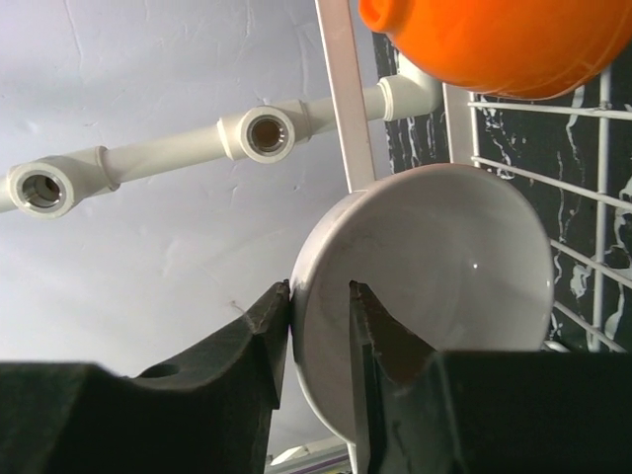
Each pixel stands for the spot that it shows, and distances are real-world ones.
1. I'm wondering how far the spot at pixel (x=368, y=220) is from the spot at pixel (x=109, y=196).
48.2 cm
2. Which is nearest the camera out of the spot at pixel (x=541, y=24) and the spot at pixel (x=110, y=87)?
the spot at pixel (x=541, y=24)
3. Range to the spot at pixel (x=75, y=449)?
3.4 cm
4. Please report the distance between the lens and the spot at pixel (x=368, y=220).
17.1 cm
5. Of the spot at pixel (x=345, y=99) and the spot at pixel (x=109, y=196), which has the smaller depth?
the spot at pixel (x=345, y=99)
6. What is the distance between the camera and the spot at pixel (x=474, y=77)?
12.9 cm
